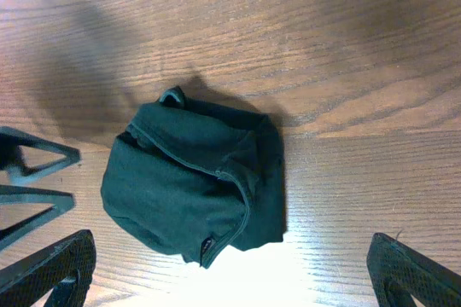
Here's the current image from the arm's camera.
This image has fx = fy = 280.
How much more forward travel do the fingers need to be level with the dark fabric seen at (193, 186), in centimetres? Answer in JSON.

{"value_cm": 13.2}

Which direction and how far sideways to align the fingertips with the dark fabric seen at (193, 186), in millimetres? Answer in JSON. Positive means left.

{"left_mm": 33}

